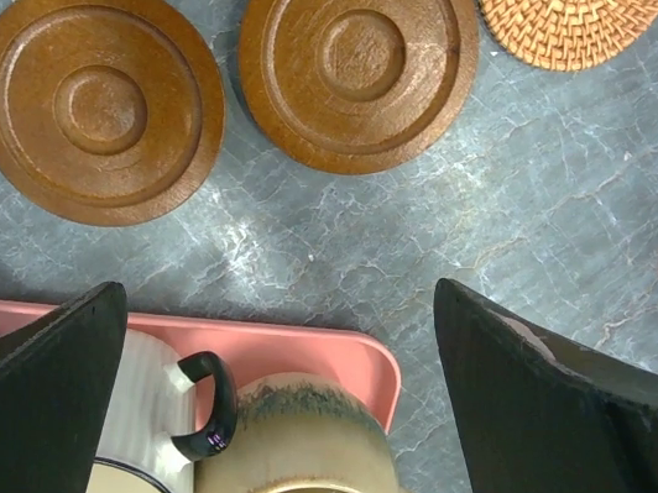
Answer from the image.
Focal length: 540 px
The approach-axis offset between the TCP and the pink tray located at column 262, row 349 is 2.1 in.
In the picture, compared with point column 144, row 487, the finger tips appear higher.
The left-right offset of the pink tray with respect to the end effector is 0.4 in to the left.
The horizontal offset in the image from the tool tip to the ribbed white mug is 2.0 in to the left.
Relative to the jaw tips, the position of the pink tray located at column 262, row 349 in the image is lower.
